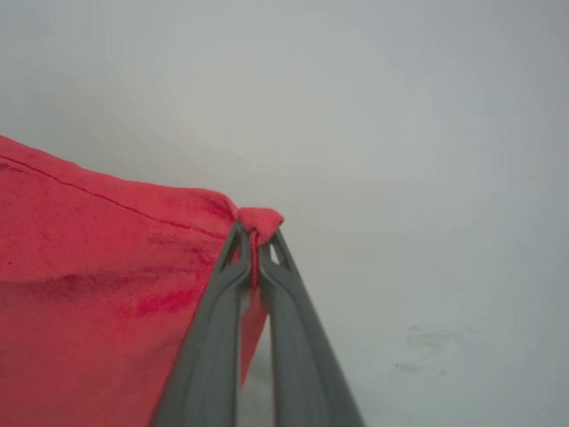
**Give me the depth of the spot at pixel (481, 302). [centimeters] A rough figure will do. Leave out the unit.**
44

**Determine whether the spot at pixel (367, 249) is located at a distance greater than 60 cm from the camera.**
No

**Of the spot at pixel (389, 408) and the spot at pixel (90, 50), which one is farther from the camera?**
spot at pixel (389, 408)

